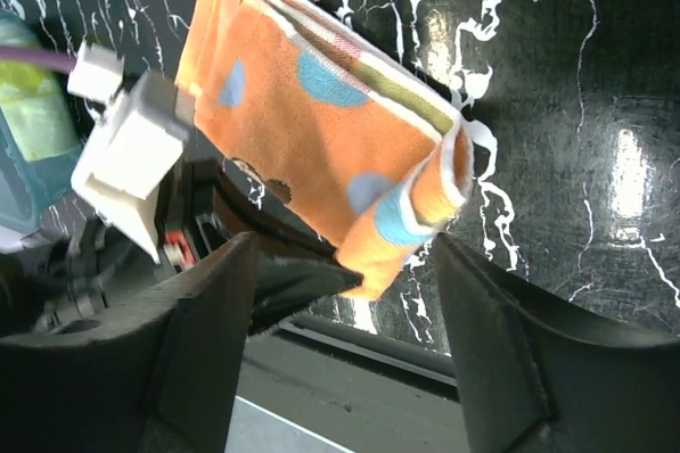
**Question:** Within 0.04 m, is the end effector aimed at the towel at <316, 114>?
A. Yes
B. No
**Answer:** B

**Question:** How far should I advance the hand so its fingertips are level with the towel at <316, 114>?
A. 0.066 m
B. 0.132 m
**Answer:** B

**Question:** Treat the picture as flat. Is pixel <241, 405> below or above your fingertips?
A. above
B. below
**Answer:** B

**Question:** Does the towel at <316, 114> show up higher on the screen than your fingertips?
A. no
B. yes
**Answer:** B

